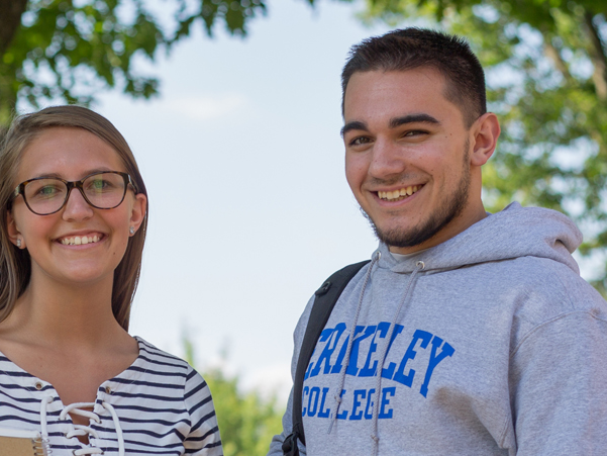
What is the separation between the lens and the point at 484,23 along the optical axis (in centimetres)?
1538

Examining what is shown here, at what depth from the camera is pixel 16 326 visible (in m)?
2.73

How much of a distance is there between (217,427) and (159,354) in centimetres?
24

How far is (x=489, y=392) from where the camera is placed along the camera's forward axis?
2119 mm

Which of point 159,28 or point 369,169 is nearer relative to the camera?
point 369,169

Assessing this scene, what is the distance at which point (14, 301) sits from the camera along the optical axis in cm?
279

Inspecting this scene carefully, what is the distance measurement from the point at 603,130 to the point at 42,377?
1231 centimetres

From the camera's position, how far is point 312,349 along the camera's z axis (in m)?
2.57

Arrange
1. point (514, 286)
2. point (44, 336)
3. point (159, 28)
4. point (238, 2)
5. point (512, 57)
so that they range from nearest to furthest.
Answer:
point (514, 286) < point (44, 336) < point (238, 2) < point (159, 28) < point (512, 57)

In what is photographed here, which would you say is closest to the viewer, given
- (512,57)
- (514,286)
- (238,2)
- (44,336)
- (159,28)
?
(514,286)

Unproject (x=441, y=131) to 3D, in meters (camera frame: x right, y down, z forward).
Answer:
(0.29, -0.20, 2.38)

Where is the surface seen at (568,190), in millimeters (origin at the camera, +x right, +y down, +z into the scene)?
(3624, -509, 15580)

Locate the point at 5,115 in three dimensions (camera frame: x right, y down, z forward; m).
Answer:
(-2.22, -0.84, 8.21)

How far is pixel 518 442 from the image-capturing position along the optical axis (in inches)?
82.5

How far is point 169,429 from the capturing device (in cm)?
266

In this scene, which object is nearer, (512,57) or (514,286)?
(514,286)

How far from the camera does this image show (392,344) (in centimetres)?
234

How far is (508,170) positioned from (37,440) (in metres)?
13.5

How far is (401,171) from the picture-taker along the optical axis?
7.79 feet

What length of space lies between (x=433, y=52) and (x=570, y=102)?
12.8 meters

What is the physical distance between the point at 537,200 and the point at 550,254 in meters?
12.9

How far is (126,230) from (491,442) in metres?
1.06

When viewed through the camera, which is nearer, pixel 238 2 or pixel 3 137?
pixel 3 137
